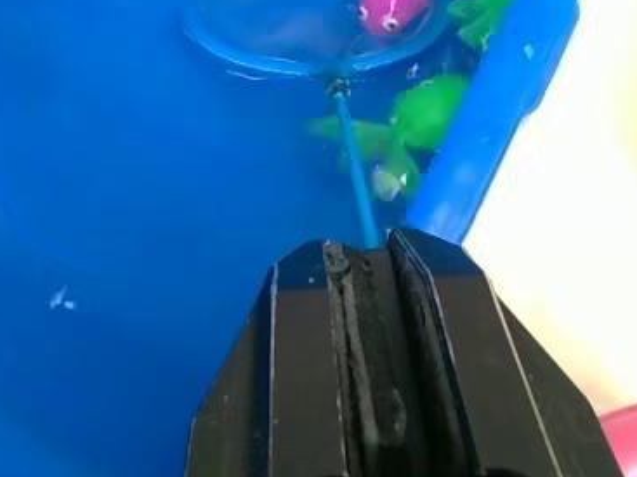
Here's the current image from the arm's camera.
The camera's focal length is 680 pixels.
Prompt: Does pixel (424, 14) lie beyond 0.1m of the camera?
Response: yep

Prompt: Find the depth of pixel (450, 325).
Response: 0.066m

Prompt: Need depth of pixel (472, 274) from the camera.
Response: 0.072m

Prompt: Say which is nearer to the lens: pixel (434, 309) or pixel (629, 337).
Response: pixel (434, 309)

